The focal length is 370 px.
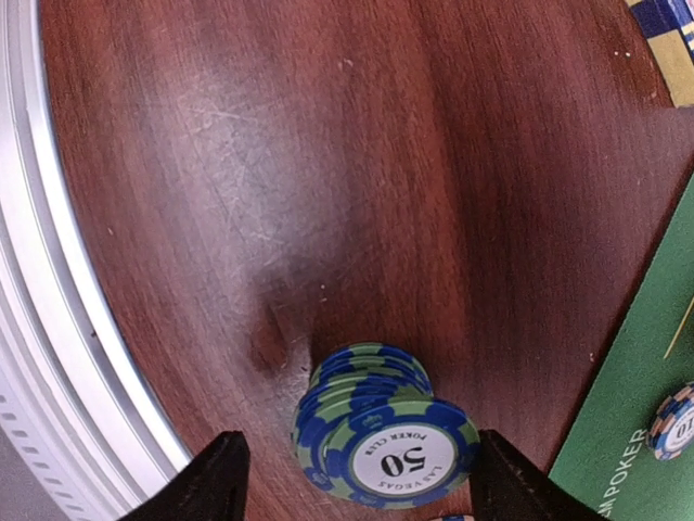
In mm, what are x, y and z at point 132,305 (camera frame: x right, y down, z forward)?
(-74, 16, 108)

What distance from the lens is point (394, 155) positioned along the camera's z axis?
0.10 m

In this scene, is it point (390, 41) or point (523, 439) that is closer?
point (390, 41)

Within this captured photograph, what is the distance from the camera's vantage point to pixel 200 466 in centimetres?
7.0

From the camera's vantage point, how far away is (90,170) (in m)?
0.10

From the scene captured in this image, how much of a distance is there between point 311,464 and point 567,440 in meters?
0.11

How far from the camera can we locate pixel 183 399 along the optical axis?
0.12 m

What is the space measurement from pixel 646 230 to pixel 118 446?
22.6 cm

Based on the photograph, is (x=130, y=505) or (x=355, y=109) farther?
(x=130, y=505)

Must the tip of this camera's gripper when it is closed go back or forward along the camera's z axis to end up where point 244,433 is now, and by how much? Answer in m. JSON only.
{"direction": "forward", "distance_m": 0.028}

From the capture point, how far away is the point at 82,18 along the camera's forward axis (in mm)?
84

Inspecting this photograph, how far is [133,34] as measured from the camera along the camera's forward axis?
0.284 ft

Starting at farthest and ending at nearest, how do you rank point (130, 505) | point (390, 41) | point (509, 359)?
point (130, 505) → point (509, 359) → point (390, 41)

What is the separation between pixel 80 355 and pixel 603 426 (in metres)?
0.21

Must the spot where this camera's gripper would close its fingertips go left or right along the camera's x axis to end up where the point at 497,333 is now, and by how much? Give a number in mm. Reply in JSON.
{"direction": "right", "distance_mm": 44}

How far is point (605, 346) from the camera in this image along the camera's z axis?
0.365 ft

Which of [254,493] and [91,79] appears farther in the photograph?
[254,493]

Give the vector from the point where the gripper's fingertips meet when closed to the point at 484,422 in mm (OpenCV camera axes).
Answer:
(46, 5, 26)

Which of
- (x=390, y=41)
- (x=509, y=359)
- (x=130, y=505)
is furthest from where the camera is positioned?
(x=130, y=505)

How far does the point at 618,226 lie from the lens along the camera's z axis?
10.0 cm

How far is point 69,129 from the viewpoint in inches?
3.68

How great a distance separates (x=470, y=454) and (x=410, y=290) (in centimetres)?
4.9

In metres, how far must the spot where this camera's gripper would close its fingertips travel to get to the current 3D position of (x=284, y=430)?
0.04

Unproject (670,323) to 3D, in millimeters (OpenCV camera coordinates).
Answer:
(127, 26, 107)

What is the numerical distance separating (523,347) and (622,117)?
8.4 cm

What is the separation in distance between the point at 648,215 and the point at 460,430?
0.10 meters

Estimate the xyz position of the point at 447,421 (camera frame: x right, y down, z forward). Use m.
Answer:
(0.022, 0.038, 0.078)
